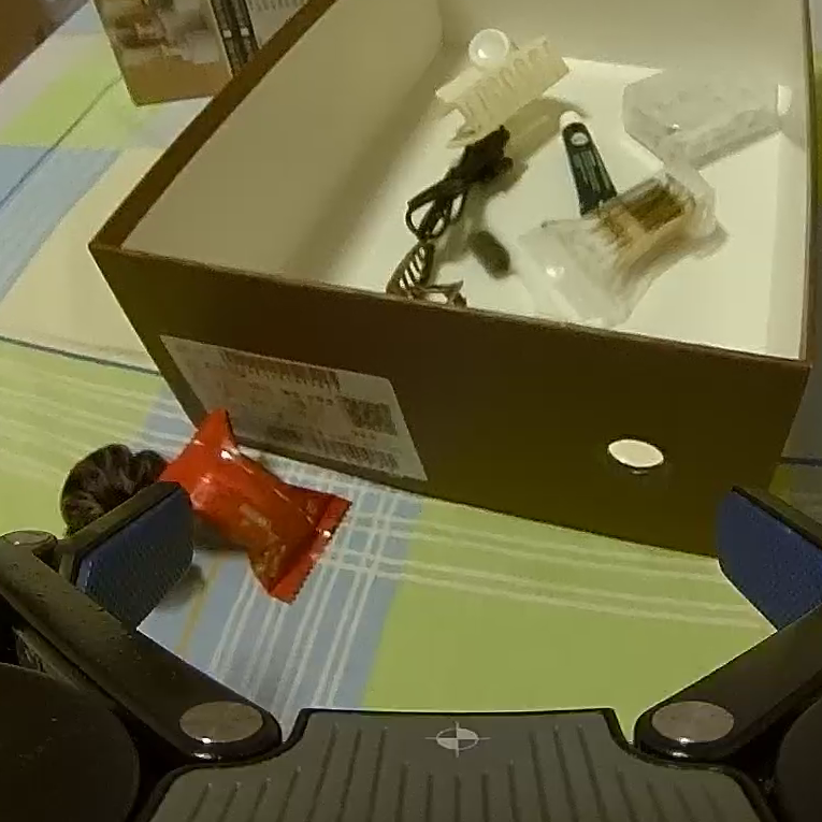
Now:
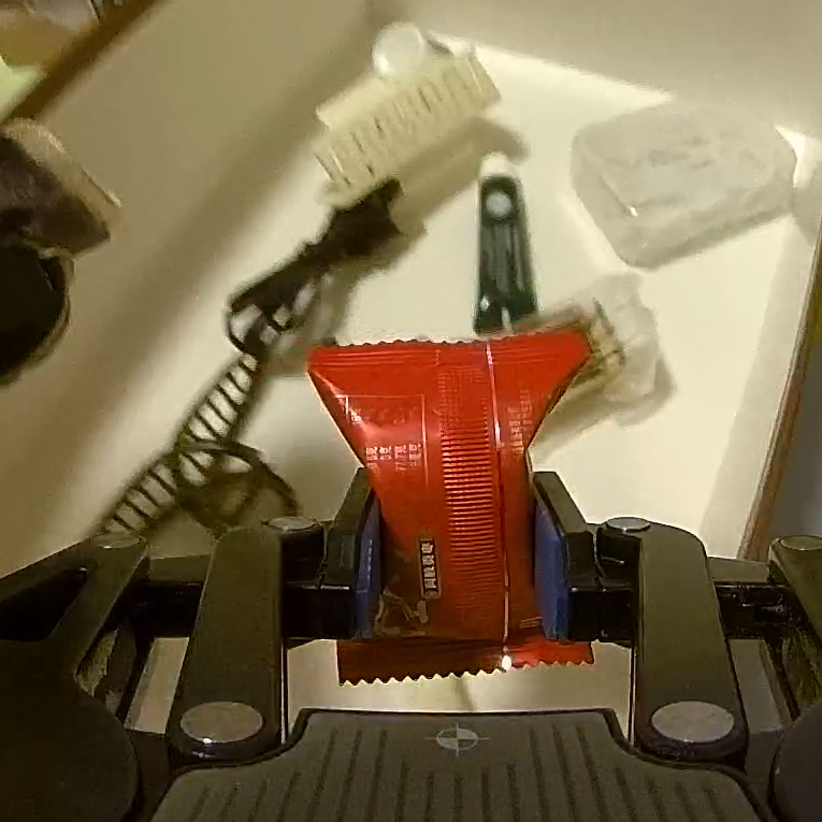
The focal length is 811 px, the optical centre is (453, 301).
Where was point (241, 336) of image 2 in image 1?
[419, 227]
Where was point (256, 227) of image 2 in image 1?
[400, 171]
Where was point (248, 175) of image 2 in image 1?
[381, 147]
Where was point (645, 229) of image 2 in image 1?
[683, 143]
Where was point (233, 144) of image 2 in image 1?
[369, 123]
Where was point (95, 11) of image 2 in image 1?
[224, 46]
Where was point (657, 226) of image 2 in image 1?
[690, 141]
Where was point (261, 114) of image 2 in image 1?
[384, 104]
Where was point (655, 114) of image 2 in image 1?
[676, 74]
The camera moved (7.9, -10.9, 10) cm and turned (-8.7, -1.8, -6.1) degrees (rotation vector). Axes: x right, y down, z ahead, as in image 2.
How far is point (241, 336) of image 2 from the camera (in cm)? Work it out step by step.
Same point in image 1: (419, 227)
Lens distortion: small
Corrected for the turn = (419, 227) rotated by (8.7, 1.8, 6.1) degrees = (459, 98)
Disparity in y = 98 − 336 = -238 px
Pixels from centre = 98 − 301 = -203 px
Depth = (focal length × move down − pixels from centre × move ahead) / disparity = (811 × (-10.9) − (-203) × 10) / (-238) = (-8839.9 − (-2030)) / (-238) = -6809.9 / (-238) = 28.6 cm
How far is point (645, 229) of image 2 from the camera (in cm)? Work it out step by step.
Same point in image 1: (683, 143)
Lens distortion: too large to triangulate
Depth ≈ 30.8 cm
